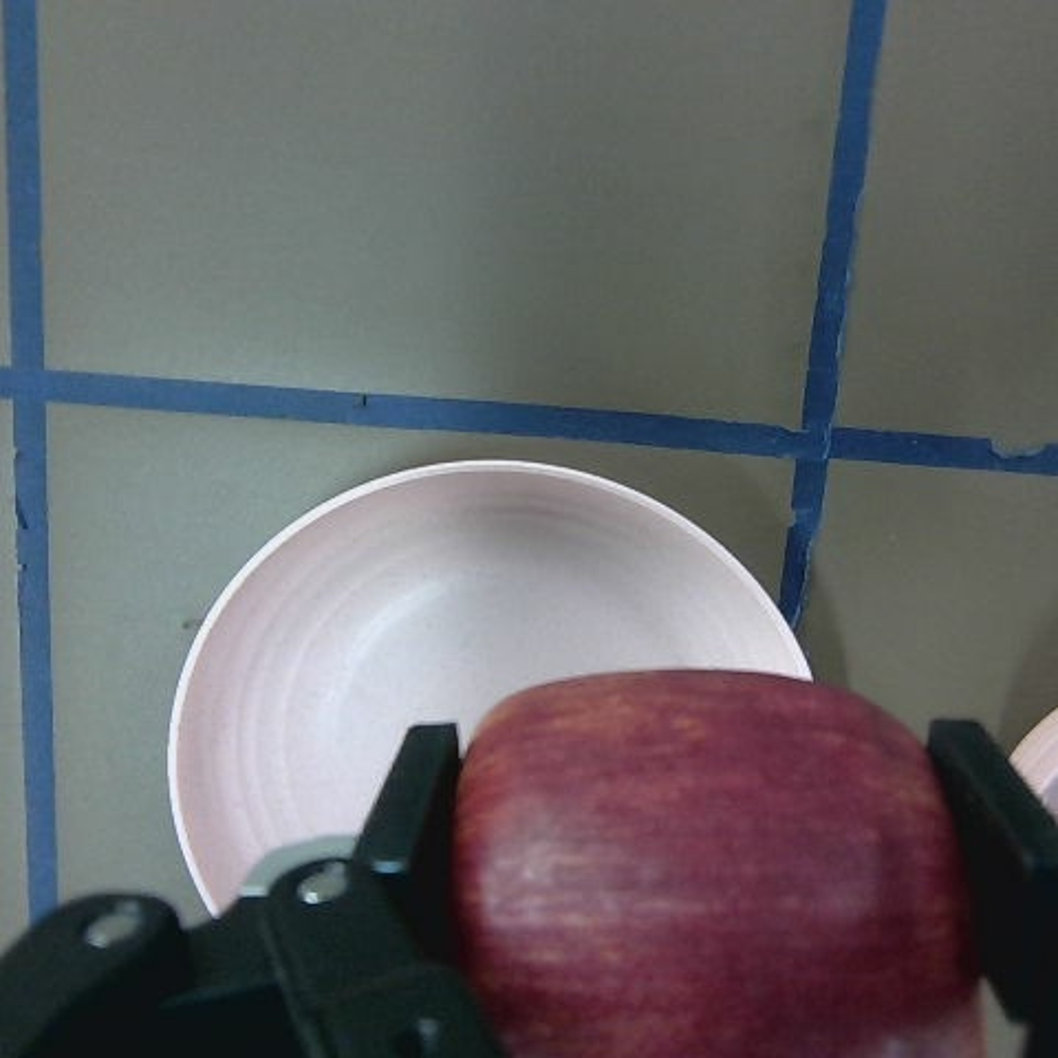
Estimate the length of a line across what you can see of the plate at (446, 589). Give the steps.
Actual size ≈ 16.8 cm
Opposite edges: (171, 746), (706, 533)
Apparent size = √((706 − 171)² + (746 − 533)²) = 576 px
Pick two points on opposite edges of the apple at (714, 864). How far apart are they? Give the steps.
Actual size ≈ 6.4 cm
Opposite edges: (455, 864), (959, 864)
Apparent size = 959 − 455 = 504 px
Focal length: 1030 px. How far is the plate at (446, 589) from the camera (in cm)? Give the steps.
Distance = focal length × actual size ÷ apparent size = 1030 × 16.8 ÷ 576 = 30.0 cm
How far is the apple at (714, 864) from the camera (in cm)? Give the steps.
Distance = focal length × actual size ÷ apparent size = 1030 × 6.4 ÷ 504 = 13.1 cm
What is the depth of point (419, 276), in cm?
30.3
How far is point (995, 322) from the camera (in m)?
0.305
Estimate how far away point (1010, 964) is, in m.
0.118
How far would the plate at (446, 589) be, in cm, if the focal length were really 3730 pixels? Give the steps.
Distance = focal length × actual size ÷ apparent size = 3730 × 16.8 ÷ 576 = 108.8 cm
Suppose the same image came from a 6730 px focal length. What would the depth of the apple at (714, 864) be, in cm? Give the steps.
Distance = focal length × actual size ÷ apparent size = 6730 × 6.4 ÷ 504 = 85.5 cm
